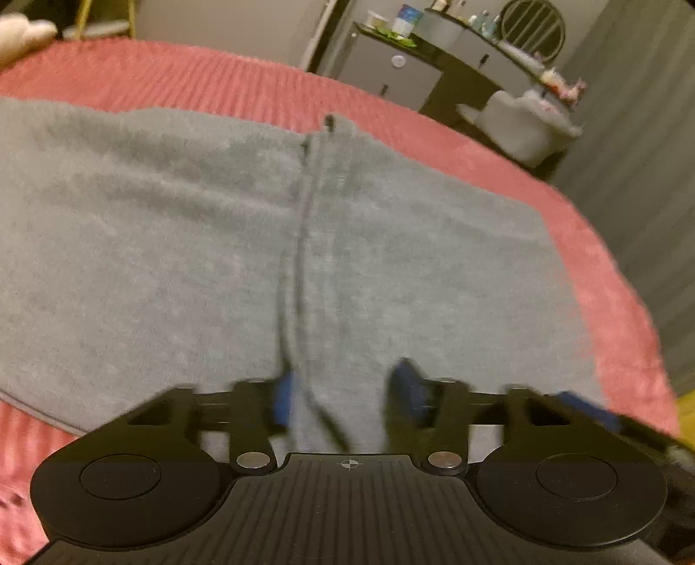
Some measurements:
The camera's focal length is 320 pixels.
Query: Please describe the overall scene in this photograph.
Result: A grey cloth lies over a red, ribbed cover, with a raised fold running down the cloth. A dark gripper is visible in the foreground along the bottom of the view. In the background are a light chair, a grey piece of furniture with items on top, a round mirror and a grey curtain.
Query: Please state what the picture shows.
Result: The picture shows a dark gripper in front of a folded grey cloth spread over a red cover, with furniture in the background.
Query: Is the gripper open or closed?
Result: The gripper is open.
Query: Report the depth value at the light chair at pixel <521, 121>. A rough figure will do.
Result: Maybe 1121 millimeters.
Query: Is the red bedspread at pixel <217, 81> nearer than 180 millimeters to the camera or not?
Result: no
